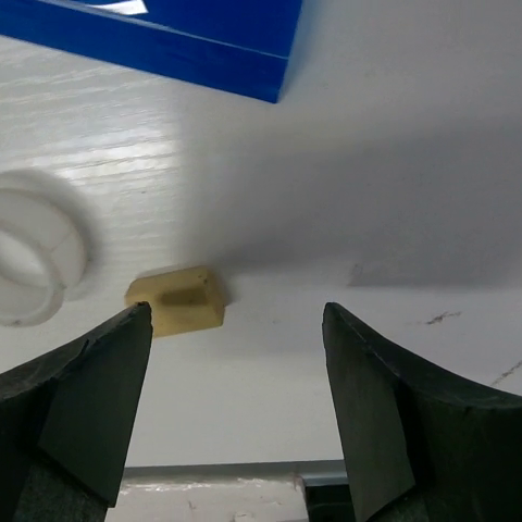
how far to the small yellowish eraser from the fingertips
21 mm.

